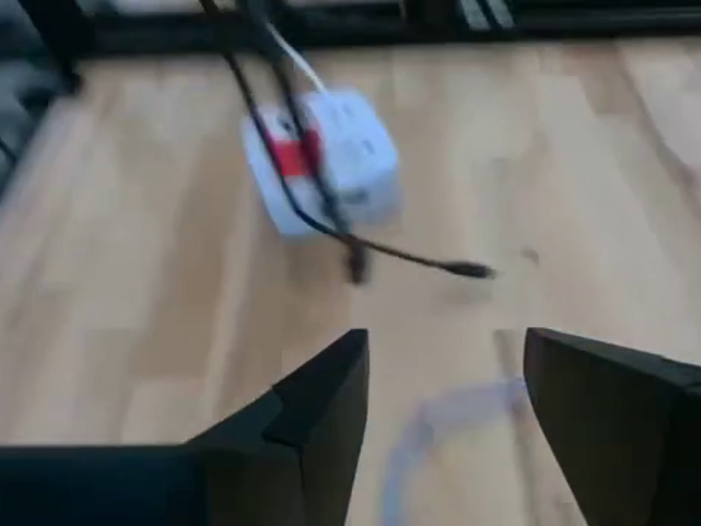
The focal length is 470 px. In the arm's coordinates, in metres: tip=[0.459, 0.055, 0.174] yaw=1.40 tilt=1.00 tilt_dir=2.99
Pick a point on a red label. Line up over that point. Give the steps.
Red label: pixel (291, 158)
Where the gripper would land: (428, 497)
Gap right in the image ≈ -0.084 m
Gap up in the image ≈ 0.187 m
Image right, in the arm's axes = (cos(yaw), sin(yaw)) = (cos(1.40), sin(1.40)) = (0.170, 0.985)
Image up, in the arm's axes = (-sin(yaw), cos(yaw)) = (-0.985, 0.170)
Move = gap right × image right + gap up × image up = -0.084 × (0.170, 0.985) + 0.187 × (-0.985, 0.170) = (-0.198, -0.051) m
Target = tip + move = (0.459, 0.055) + (-0.198, -0.051) = (0.261, 0.004) m
Length of the move = √((-0.198)² + (-0.051)²) = 0.204 m
Lined up before the move (within 0.02 m)? 0.204 ≥ 0.02, so no
